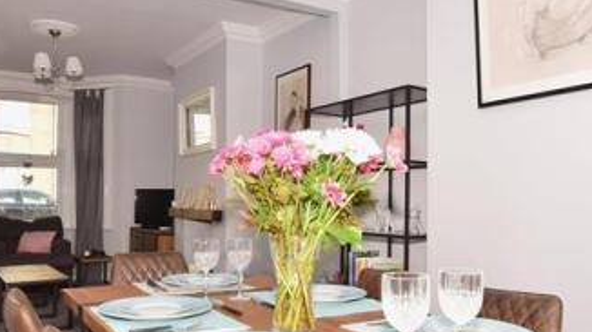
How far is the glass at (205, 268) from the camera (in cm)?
168.4
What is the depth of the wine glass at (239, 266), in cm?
170.8
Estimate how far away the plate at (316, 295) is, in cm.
167.2
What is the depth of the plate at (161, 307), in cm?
140.4
